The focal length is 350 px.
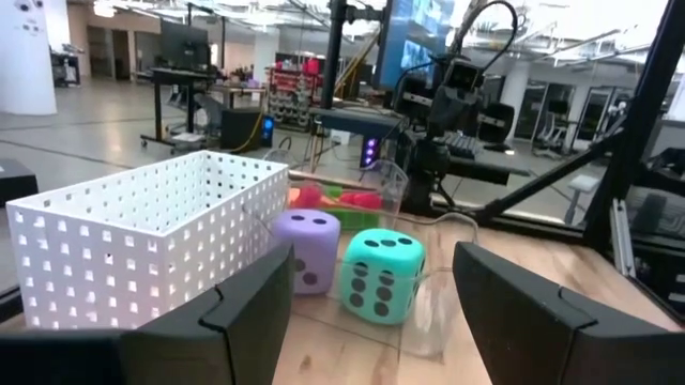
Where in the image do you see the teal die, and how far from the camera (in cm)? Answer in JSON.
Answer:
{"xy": [381, 275], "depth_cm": 36.1}

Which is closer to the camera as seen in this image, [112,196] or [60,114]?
[112,196]

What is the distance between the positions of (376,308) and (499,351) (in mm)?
305

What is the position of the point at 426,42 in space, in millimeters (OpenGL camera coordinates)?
(293, 556, -1248)

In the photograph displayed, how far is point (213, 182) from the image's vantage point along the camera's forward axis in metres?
0.550

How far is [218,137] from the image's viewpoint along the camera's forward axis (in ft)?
15.268

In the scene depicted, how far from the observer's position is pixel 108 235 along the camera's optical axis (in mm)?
269

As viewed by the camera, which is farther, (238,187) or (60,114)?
(60,114)

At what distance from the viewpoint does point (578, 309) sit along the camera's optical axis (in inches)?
2.49

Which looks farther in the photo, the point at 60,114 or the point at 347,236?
the point at 60,114

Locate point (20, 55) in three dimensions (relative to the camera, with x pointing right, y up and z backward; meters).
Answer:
(-4.342, 1.885, -4.599)

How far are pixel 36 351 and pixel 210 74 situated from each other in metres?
5.077

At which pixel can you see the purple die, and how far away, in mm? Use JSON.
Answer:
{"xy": [307, 248], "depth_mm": 396}

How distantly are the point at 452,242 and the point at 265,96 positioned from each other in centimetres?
489.0

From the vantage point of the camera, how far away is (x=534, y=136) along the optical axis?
14.179 ft

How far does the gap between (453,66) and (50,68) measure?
20.602 feet

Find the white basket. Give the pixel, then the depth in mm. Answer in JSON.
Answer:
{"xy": [140, 241], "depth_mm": 261}

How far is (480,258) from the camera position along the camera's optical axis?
0.090 m

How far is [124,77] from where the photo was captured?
5.612 meters

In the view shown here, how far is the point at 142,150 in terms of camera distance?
425.0cm
